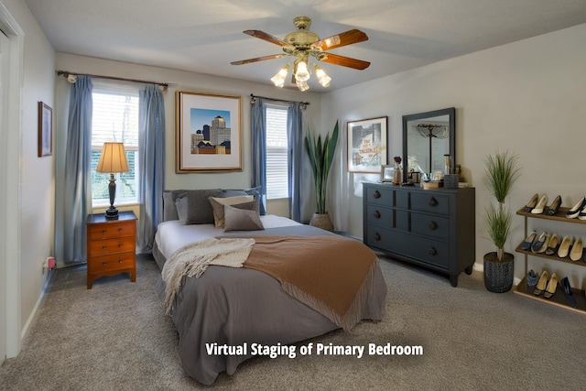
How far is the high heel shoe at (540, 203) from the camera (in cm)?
297.9
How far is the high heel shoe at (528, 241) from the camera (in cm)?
306.8
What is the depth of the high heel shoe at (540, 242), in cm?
296.5
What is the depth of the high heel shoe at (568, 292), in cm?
288.9
